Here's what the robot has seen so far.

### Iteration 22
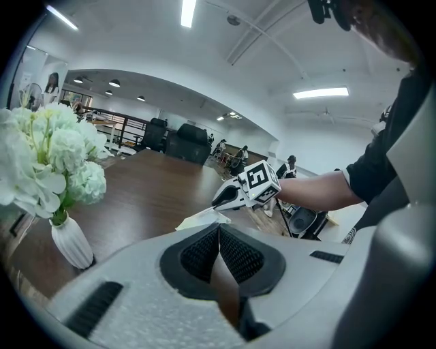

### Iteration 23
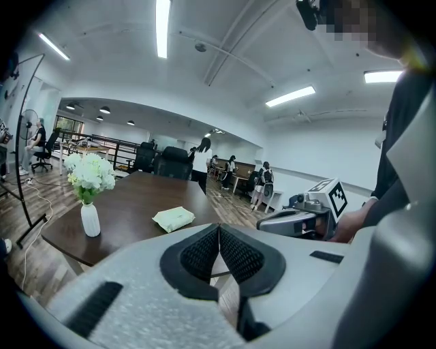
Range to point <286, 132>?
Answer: 10 ft
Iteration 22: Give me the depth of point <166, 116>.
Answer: 13 ft
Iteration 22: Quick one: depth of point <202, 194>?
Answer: 2 ft
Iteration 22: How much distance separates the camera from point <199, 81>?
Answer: 7 ft
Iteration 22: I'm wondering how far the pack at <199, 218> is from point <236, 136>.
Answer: 16 ft
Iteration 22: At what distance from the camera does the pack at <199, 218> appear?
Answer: 1 ft
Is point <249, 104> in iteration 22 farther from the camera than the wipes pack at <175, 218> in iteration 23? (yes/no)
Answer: Yes
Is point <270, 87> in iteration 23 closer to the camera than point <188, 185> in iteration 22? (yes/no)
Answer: No
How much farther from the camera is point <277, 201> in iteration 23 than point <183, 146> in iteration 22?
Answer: 6 ft
